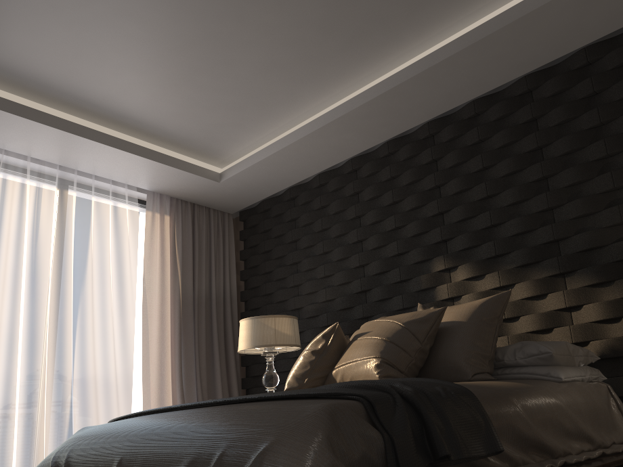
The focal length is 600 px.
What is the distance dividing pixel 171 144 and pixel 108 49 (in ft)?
4.33

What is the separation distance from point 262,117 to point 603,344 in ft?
9.24

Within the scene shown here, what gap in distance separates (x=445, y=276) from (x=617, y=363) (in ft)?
4.09

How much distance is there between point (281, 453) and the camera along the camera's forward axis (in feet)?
5.29

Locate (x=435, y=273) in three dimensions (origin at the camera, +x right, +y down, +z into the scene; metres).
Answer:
(0.84, 0.28, 4.01)

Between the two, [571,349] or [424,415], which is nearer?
[424,415]

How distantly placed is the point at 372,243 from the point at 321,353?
148 centimetres

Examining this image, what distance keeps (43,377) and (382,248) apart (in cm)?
252

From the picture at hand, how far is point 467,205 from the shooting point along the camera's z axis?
386cm

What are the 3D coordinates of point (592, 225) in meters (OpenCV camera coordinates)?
(1.58, -0.05, 3.23)

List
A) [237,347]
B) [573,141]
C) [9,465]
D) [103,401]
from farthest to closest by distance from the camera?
1. [237,347]
2. [103,401]
3. [9,465]
4. [573,141]

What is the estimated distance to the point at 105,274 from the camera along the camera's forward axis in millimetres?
4878

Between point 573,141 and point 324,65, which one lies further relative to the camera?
point 324,65

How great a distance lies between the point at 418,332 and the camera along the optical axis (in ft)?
9.74

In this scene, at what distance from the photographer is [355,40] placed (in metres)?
3.59

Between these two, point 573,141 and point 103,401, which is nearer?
point 573,141

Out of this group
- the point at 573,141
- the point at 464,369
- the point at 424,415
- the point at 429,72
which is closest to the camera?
the point at 424,415

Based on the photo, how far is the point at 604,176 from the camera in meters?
3.18

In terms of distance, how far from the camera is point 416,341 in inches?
116

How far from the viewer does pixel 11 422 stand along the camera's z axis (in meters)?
4.09

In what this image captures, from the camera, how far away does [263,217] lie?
18.7ft

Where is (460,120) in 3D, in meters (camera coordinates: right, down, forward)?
(1.04, -0.79, 4.05)

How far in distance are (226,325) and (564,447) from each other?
375cm
